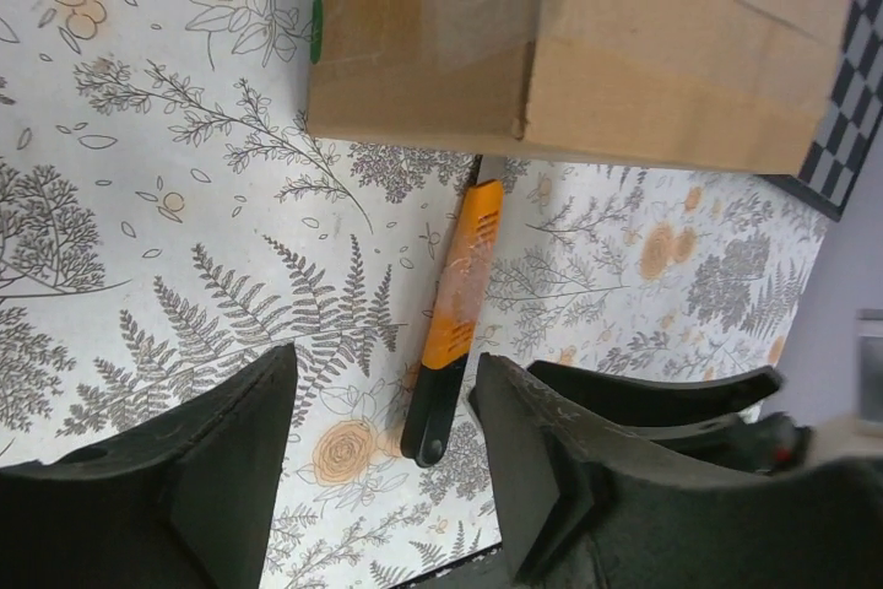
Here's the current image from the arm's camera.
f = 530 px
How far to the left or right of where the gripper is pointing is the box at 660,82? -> right: 75 mm
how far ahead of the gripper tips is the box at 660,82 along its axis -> roughly 57 mm
